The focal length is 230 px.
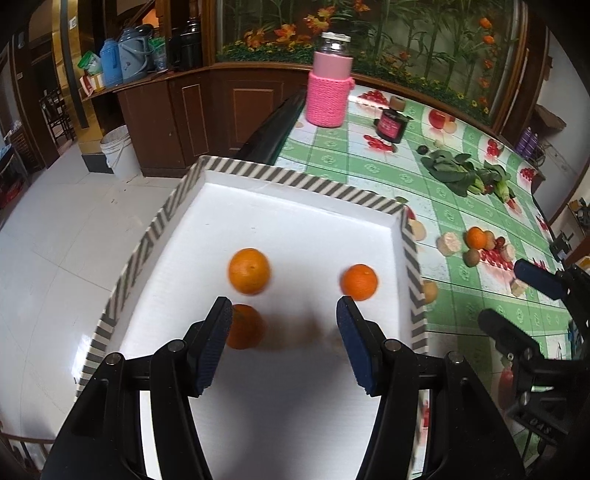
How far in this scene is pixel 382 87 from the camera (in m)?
0.876

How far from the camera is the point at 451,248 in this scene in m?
0.211

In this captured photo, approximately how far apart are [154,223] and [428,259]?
0.898 feet

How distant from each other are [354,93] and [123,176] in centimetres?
169.3

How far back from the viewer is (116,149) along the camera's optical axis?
1.193 m

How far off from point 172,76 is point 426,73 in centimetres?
138.7

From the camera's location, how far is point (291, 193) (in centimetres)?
23.2

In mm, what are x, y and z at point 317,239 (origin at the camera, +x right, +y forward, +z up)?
(31, 214, 3)

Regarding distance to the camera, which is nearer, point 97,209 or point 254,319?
point 254,319

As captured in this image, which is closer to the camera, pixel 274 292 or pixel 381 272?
pixel 274 292

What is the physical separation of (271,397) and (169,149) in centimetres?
147.9

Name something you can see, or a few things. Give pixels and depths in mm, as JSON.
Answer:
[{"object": "pink knit-sleeved jar", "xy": [328, 85], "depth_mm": 314}, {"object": "white bucket", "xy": [120, 150], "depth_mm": 1204}, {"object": "orange", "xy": [476, 237], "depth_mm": 219}, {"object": "dark jar", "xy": [392, 126], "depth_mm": 355}]

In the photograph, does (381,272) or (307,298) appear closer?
(307,298)

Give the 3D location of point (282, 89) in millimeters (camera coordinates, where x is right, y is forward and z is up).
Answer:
(-10, 1012, 806)

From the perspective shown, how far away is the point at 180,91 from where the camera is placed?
949 millimetres

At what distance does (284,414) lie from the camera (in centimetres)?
12.4

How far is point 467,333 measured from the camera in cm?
16.5

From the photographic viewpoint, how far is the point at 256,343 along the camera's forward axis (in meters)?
0.144
